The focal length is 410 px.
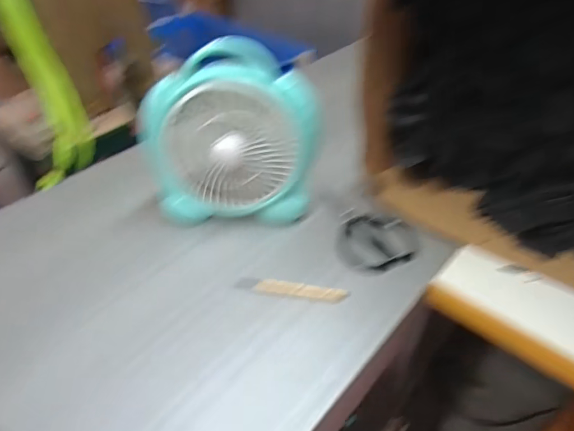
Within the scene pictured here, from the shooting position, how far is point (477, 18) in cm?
50.1

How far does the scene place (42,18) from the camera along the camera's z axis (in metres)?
0.726

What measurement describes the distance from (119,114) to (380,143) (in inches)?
22.51

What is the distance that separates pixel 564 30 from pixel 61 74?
804mm

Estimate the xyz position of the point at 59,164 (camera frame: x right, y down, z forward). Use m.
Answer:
(-0.450, -0.101, 0.781)

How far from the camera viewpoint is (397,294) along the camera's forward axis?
1.780ft

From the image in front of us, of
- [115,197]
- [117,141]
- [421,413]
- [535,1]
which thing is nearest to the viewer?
[535,1]

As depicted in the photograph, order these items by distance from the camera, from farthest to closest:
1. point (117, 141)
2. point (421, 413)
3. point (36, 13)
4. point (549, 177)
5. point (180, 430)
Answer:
1. point (421, 413)
2. point (117, 141)
3. point (36, 13)
4. point (549, 177)
5. point (180, 430)

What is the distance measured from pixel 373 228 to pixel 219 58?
1.055 ft

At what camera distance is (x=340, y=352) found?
1.564 ft

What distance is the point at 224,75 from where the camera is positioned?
0.519m

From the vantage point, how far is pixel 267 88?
20.97 inches

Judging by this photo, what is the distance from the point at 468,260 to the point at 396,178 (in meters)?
0.178

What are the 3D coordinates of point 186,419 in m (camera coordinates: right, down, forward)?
(-0.106, 0.214, 0.425)

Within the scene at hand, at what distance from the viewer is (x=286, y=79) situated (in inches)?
21.14

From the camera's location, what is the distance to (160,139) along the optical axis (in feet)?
1.846

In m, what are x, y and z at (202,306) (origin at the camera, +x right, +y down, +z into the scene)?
(-0.108, 0.116, 0.518)

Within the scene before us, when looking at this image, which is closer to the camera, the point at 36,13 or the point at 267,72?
the point at 267,72

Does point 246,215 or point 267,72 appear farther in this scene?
point 246,215

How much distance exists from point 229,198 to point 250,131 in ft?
0.362

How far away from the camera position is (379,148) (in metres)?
0.648

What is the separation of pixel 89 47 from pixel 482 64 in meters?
0.709

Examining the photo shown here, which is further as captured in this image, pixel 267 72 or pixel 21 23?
pixel 21 23
